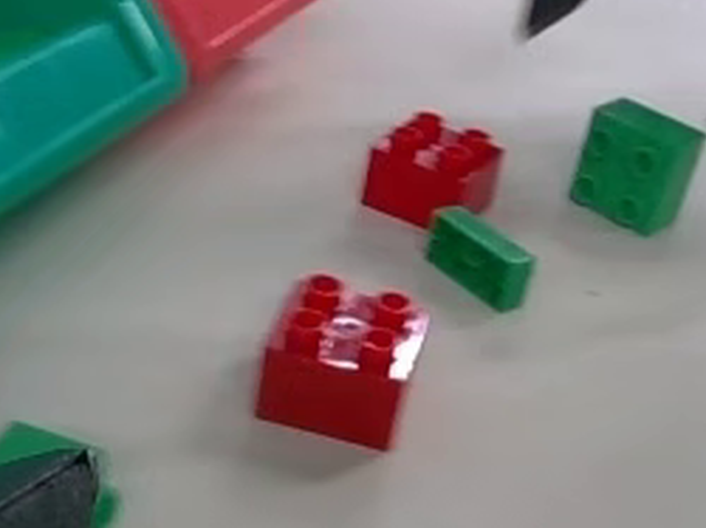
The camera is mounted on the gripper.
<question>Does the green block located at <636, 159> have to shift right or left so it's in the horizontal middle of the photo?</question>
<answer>Left.</answer>
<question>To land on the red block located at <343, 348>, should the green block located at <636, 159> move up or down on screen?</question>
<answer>Down.</answer>
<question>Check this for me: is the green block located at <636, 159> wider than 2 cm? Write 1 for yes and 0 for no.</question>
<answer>1</answer>
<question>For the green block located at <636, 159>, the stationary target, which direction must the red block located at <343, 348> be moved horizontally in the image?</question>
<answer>Right.</answer>
